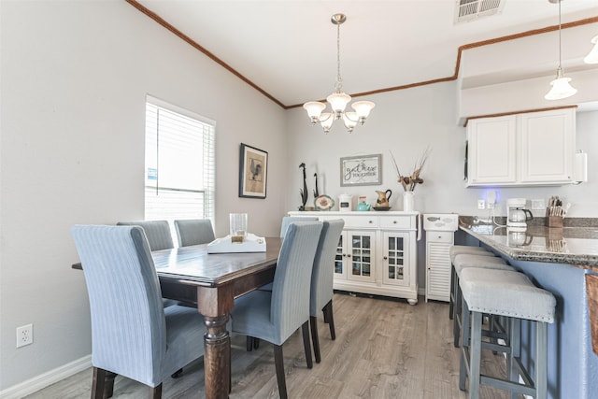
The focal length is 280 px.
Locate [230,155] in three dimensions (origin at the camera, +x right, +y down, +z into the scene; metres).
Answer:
(-0.83, -0.53, 3.43)

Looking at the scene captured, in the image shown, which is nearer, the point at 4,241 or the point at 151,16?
the point at 4,241

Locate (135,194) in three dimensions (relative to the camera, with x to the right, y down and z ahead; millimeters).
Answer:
(-1346, -38, 2326)

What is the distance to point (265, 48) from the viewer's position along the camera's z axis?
117 inches

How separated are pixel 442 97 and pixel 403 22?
149cm

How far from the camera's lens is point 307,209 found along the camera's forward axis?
4.22 meters

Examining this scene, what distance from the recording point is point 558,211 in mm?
2963

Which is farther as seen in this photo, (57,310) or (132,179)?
(132,179)

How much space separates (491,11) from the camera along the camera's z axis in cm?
238

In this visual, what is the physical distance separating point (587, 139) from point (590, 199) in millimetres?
628

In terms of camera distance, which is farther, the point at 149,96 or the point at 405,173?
the point at 405,173

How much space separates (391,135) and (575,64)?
1882 mm

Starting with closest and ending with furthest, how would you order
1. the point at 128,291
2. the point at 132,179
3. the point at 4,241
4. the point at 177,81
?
1. the point at 128,291
2. the point at 4,241
3. the point at 132,179
4. the point at 177,81

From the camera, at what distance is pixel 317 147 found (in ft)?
14.7

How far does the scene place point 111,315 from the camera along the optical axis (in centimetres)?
127

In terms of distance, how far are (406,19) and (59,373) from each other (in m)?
3.74

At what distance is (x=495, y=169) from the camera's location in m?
3.06

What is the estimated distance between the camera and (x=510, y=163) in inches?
118

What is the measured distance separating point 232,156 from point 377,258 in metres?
2.17

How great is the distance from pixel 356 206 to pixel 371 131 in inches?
43.8

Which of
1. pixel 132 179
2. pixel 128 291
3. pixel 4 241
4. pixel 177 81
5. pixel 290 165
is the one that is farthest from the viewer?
pixel 290 165

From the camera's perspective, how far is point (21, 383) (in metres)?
1.66

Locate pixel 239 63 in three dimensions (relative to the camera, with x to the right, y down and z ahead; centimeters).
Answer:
(-69, -158, 327)
